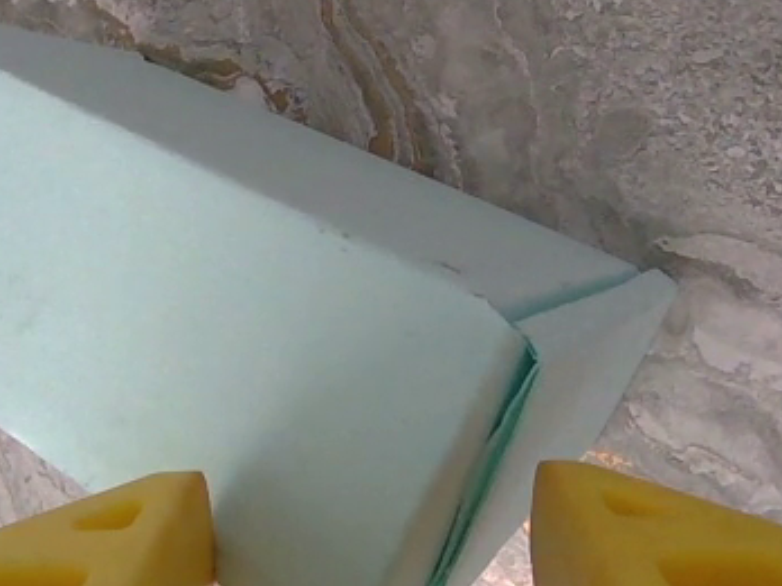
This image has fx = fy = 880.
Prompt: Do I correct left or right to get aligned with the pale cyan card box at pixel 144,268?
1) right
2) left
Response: 2

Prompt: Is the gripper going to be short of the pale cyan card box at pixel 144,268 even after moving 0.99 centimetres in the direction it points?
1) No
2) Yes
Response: 2

